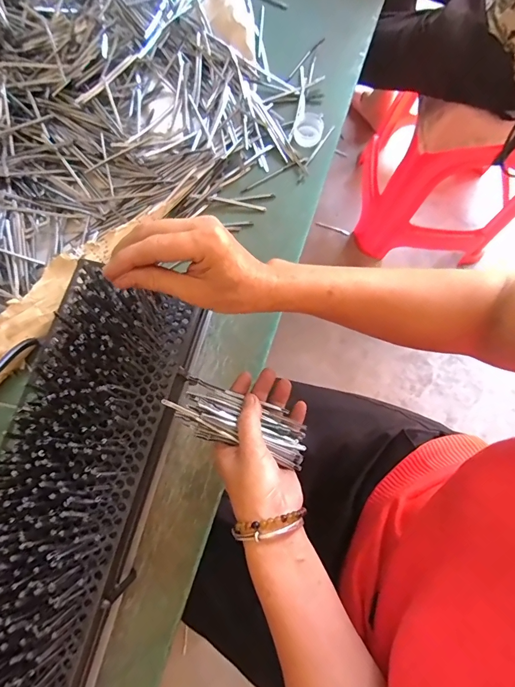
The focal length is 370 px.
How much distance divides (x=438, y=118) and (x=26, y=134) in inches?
28.08

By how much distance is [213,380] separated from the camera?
465 mm

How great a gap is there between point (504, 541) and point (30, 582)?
1.147 feet

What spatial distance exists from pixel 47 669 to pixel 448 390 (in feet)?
3.419

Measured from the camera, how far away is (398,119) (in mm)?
1168

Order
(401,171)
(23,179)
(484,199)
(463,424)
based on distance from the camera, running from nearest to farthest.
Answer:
(23,179) → (401,171) → (463,424) → (484,199)

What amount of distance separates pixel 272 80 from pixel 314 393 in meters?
0.466

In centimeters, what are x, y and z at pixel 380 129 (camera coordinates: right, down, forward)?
(40.8, -71.0, 123.6)

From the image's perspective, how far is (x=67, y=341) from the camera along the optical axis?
13.67 inches

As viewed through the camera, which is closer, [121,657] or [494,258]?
[121,657]

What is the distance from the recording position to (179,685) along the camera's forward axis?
927 millimetres

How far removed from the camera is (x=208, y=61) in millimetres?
541

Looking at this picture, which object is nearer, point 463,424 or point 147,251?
point 147,251

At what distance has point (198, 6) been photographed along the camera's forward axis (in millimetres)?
558

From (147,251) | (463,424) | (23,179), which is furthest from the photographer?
(463,424)

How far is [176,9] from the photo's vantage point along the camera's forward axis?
560mm

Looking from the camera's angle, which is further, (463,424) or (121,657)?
(463,424)

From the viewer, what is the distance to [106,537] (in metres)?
0.339

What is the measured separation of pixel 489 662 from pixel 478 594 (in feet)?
0.109

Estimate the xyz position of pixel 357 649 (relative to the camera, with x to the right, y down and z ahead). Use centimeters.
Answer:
(7.9, 24.2, 29.4)

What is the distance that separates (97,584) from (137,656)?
0.129m

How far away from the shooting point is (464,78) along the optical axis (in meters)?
0.666

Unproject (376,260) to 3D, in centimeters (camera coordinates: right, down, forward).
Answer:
(37.2, -25.8, 116.1)
